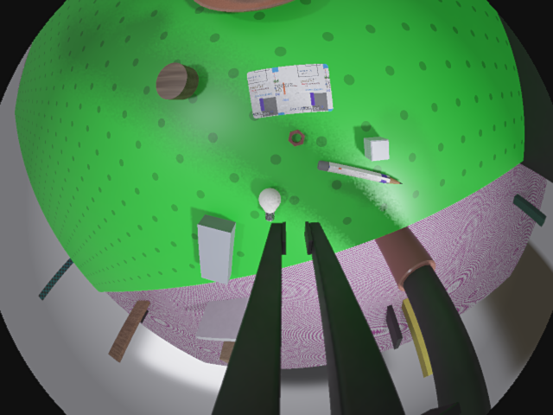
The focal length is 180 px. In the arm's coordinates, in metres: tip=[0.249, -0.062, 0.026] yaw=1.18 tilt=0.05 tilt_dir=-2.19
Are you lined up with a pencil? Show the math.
Pencil: at (356, 172)
Going straight down, the gripper lands at: (293, 175)
Error right in the picture ≈ 0.072 m
Error up in the picture ≈ 0.009 m
Picture right, in the arm's axes = (cos(yaw), sin(yaw)) = (cos(1.18), sin(1.18)) = (0.381, 0.925)
Picture up, in the arm's axes = (-sin(yaw), cos(yaw)) = (-0.925, 0.381)
Move = error right × picture right + error up × picture up = 0.072 × (0.381, 0.925) + 0.009 × (-0.925, 0.381) = (0.019, 0.070) m
Goal = tip + move = (0.249, -0.062) + (0.019, 0.070) = (0.268, 0.008) m
Distance to move = √(0.019² + 0.070²) = 0.073 m
Lined up (within 0.02 m)? 0.073 ≥ 0.02, so no
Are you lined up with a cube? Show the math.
Cube: at (376, 148)
Going straight down, the gripper lands at: (293, 175)
Error right in the picture ≈ 0.087 m
Error up in the picture ≈ 0.041 m
Picture right, in the arm's axes = (cos(yaw), sin(yaw)) = (cos(1.18), sin(1.18)) = (0.381, 0.925)
Picture up, in the arm's axes = (-sin(yaw), cos(yaw)) = (-0.925, 0.381)
Move = error right × picture right + error up × picture up = 0.087 × (0.381, 0.925) + 0.041 × (-0.925, 0.381) = (-0.005, 0.096) m
Goal = tip + move = (0.249, -0.062) + (-0.005, 0.096) = (0.244, 0.034) m
Distance to move = √((-0.005)² + 0.096²) = 0.096 m
Lined up (within 0.02 m)? 0.096 ≥ 0.02, so no
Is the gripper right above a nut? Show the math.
Nut: at (296, 143)
Going straight down, the gripper lands at: (293, 175)
Error right in the picture ≈ 0.002 m
Error up in the picture ≈ 0.039 m
Picture right, in the arm's axes = (cos(yaw), sin(yaw)) = (cos(1.18), sin(1.18)) = (0.381, 0.925)
Picture up, in the arm's axes = (-sin(yaw), cos(yaw)) = (-0.925, 0.381)
Move = error right × picture right + error up × picture up = 0.002 × (0.381, 0.925) + 0.039 × (-0.925, 0.381) = (-0.035, 0.017) m
Goal = tip + move = (0.249, -0.062) + (-0.035, 0.017) = (0.214, -0.045) m
Distance to move = √((-0.035)² + 0.017²) = 0.039 m
Lined up (within 0.02 m)? 0.039 ≥ 0.02, so no
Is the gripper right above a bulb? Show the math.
Bulb: at (270, 202)
Going straight down, the gripper lands at: (293, 175)
Error right in the picture ≈ -0.026 m
Error up in the picture ≈ -0.024 m
Picture right, in the arm's axes = (cos(yaw), sin(yaw)) = (cos(1.18), sin(1.18)) = (0.381, 0.925)
Picture up, in the arm's axes = (-sin(yaw), cos(yaw)) = (-0.925, 0.381)
Move = error right × picture right + error up × picture up = -0.026 × (0.381, 0.925) + (-0.024) × (-0.925, 0.381) = (0.012, -0.033) m
Goal = tip + move = (0.249, -0.062) + (0.012, -0.033) = (0.261, -0.095) m
Distance to move = √(0.012² + (-0.033)²) = 0.035 m
Lined up (within 0.02 m)? 0.035 ≥ 0.02, so no
